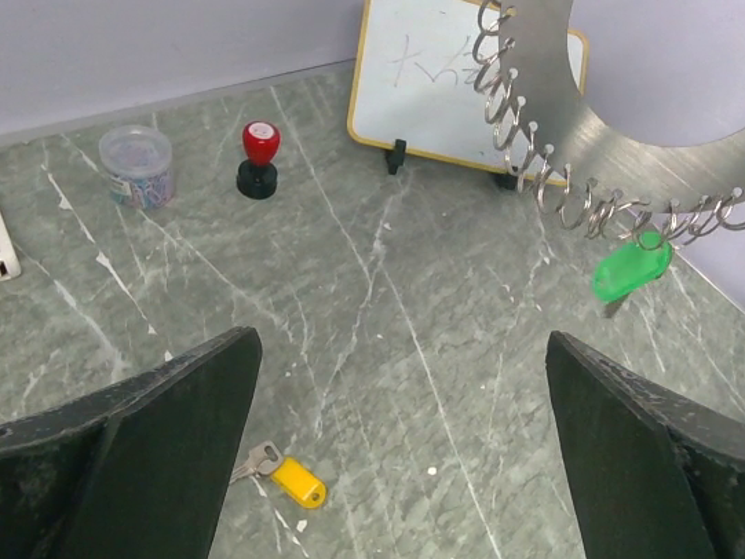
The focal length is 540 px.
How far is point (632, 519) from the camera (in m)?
0.089
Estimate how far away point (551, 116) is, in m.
0.217
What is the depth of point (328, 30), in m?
0.718
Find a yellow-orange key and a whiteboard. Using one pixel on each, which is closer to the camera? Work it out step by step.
Yellow-orange key: at (303, 486), depth ≈ 40.1 cm
Whiteboard: at (413, 94), depth ≈ 64.7 cm
Depths: 40.1 < 64.7
Closer: yellow-orange key
